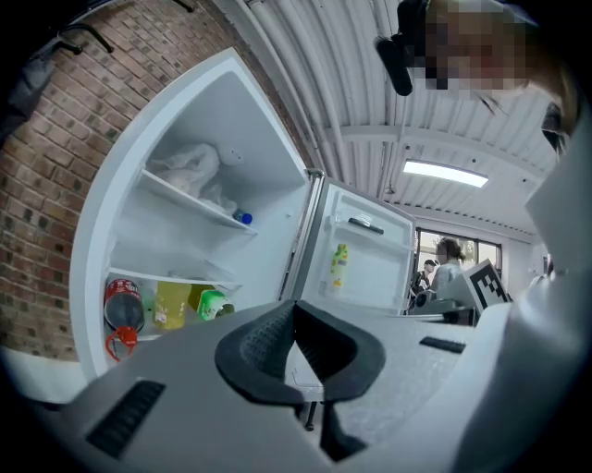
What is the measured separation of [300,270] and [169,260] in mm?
549

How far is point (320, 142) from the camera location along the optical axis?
5.213 feet

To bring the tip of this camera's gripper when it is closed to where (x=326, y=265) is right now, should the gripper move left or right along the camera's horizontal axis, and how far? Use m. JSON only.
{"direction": "right", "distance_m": 0.086}

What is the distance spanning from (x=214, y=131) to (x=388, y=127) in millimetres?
1993

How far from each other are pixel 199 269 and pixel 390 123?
2.345 metres

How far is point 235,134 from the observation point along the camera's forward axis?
330 millimetres

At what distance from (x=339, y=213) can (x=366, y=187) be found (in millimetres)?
2831

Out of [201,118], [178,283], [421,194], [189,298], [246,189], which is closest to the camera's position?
[201,118]

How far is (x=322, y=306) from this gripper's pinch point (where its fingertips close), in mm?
336

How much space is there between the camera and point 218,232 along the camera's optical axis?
63.4 centimetres

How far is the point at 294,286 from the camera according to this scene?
420mm

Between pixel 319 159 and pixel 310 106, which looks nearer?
pixel 310 106

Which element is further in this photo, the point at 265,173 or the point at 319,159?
the point at 319,159

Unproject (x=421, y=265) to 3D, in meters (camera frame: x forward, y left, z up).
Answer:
(2.699, -3.059, -0.750)

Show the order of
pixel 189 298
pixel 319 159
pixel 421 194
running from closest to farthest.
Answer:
pixel 189 298 → pixel 319 159 → pixel 421 194

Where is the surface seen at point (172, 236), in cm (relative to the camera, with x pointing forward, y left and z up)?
(47.5, 51.7, -0.8)

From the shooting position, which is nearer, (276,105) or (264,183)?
(264,183)

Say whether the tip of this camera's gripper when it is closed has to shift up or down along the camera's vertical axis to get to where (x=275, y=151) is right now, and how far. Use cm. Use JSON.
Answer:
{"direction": "up", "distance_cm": 30.9}

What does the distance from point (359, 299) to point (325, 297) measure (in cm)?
14.0

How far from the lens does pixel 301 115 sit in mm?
1226

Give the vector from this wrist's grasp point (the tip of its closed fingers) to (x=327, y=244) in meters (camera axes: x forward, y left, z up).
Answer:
(0.322, -0.093, 0.024)

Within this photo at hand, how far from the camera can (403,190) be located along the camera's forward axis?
2430 mm

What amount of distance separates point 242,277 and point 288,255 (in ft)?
0.677

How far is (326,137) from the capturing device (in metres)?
1.522

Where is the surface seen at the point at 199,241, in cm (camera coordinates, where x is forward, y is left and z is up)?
(59.1, 46.2, -3.2)

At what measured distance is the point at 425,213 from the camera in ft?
8.649

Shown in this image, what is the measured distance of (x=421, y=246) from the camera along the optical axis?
279.0 centimetres
